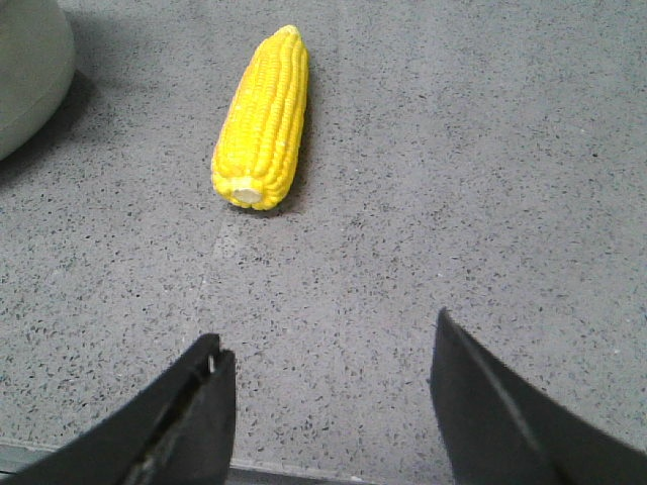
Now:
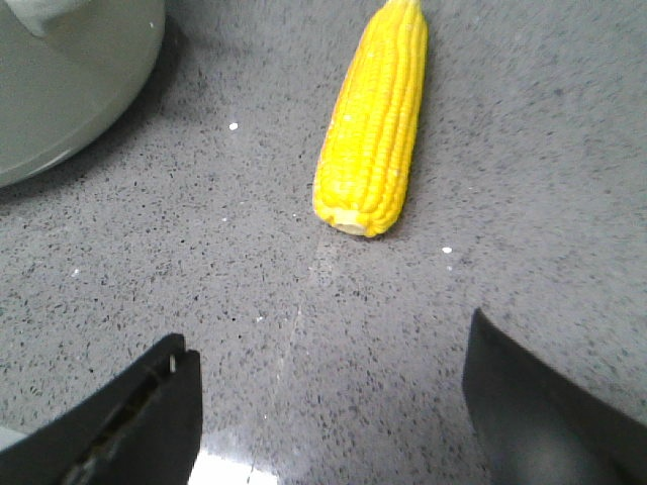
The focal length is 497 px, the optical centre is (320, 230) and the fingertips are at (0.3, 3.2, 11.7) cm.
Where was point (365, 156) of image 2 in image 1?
[255, 130]
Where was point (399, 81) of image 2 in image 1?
[283, 80]
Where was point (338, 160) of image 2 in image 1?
[230, 136]
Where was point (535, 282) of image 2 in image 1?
[416, 231]
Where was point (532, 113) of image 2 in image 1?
[402, 112]
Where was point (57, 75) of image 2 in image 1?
out of view
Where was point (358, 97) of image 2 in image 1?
[247, 92]
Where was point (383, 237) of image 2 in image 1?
[282, 213]
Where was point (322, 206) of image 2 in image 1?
[220, 179]
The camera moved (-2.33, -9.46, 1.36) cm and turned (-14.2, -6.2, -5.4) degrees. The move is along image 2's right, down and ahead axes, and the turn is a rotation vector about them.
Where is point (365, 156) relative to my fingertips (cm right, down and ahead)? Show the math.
Match in image 1: (255, 130)
Lens distortion: small
Corrected for the turn = (255, 130) rotated by (14.2, 6.2, 5.4) degrees = (323, -10)
Disparity in y = -10 - 156 = -166 px
Pixels from centre = -10 - 230 = -240 px
Depth = (focal length * move down - pixels from centre * move ahead) / disparity = (497 * (-9.46) - (-240) * 1.36) / (-166) = (-4701.62 - (-326.4)) / (-166) = -4375.22 / (-166) = 26.4 cm
Right of the camera = (x - centre x) * depth / focal length = (365 - 320) * 26.4 / 497 = 2.4 cm
Down from the camera = (y - centre y) * depth / focal length = (156 - 230) * 26.4 / 497 = -3.9 cm
From the fingertips = (right, down, depth) - fingertips = (2.4, -3.9, 26.4) - (0.3, 3.2, 11.7) = (2.1, -7.1, 14.7) cm
Between the fingers? no
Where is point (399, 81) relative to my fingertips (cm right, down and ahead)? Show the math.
Match in image 1: (283, 80)
Lens distortion: small
Corrected for the turn = (283, 80) rotated by (14.2, 6.2, 5.4) degrees = (358, -69)
Disparity in y = -69 - 81 = -150 px
Pixels from centre = -69 - 230 = -299 px
Depth = (focal length * move down - pixels from centre * move ahead) / disparity = (497 * (-9.46) - (-299) * 1.36) / (-150) = (-4701.62 - (-406.64)) / (-150) = -4294.98 / (-150) = 28.6 cm
Right of the camera = (x - centre x) * depth / focal length = (399 - 320) * 28.6 / 497 = 4.5 cm
Down from the camera = (y - centre y) * depth / focal length = (81 - 230) * 28.6 / 497 = -8.6 cm
From the fingertips = (right, down, depth) - fingertips = (4.5, -8.6, 28.6) - (0.3, 3.2, 11.7) = (4.2, -11.8, 16.9) cm
Between the fingers? no
